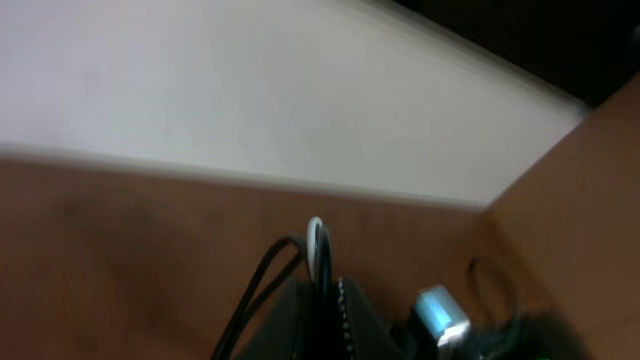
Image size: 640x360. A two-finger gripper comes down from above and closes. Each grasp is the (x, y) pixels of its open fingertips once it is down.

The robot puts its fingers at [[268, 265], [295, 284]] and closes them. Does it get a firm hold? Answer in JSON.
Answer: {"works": true}

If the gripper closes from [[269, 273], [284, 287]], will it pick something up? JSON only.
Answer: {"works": true}

